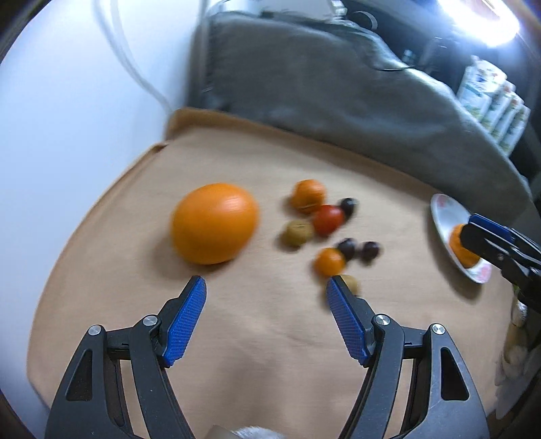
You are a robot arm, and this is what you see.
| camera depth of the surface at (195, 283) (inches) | 4 |
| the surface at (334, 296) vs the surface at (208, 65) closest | surface at (334, 296) |
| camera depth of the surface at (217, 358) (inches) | 5 |
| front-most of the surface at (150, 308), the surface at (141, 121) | surface at (150, 308) |
